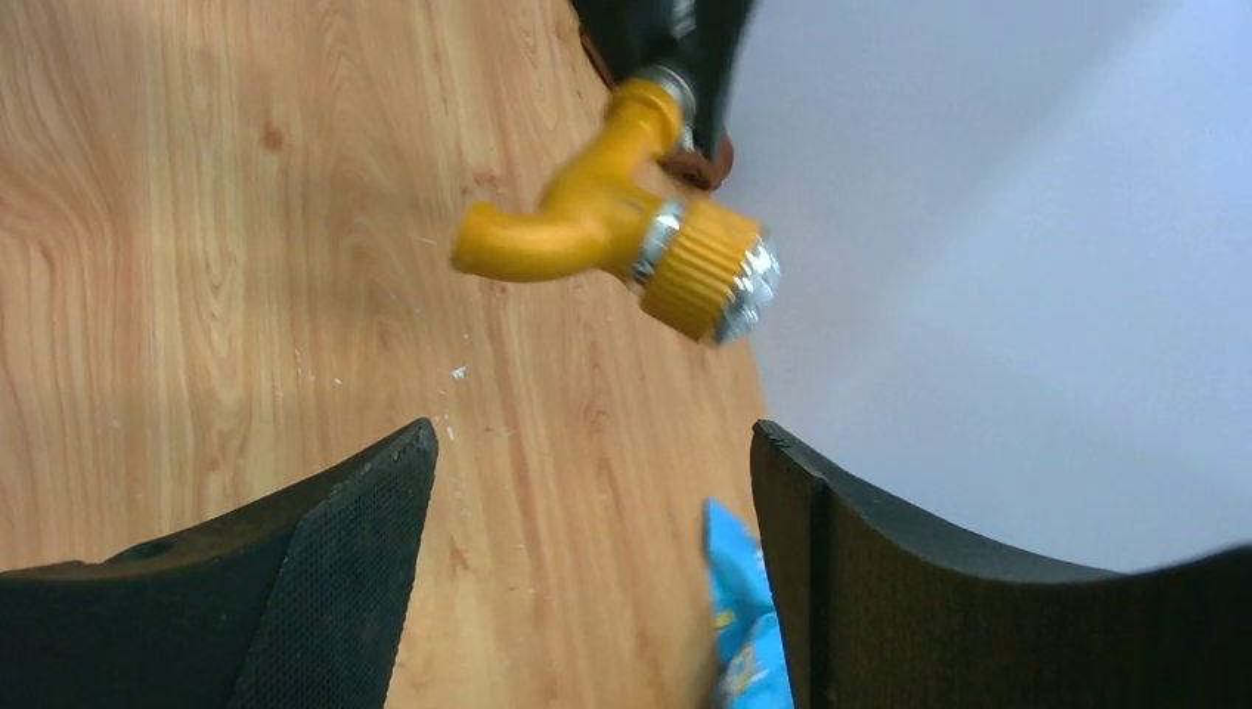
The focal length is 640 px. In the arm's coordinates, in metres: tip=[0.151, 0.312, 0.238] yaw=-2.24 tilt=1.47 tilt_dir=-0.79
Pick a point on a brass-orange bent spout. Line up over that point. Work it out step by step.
Brass-orange bent spout: pixel (684, 250)
Spot straight below the gripper: (202, 566)
Error right in the picture ≈ 0.009 m
Error up in the picture ≈ 0.049 m
Picture right, in the arm's axes = (cos(yaw), sin(yaw)) = (cos(-2.24), sin(-2.24)) = (-0.620, -0.784)
Picture up, in the arm's axes = (-sin(yaw), cos(yaw)) = (0.784, -0.620)
Move = error right × picture right + error up × picture up = 0.009 × (-0.620, -0.784) + 0.049 × (0.784, -0.620) = (0.033, -0.037) m
Goal = tip + move = (0.151, 0.312) + (0.033, -0.037) = (0.184, 0.275) m
Distance to move = √(0.033² + (-0.037)²) = 0.050 m
Lined up already (within 0.02 m)? 0.050 ≥ 0.02, so no
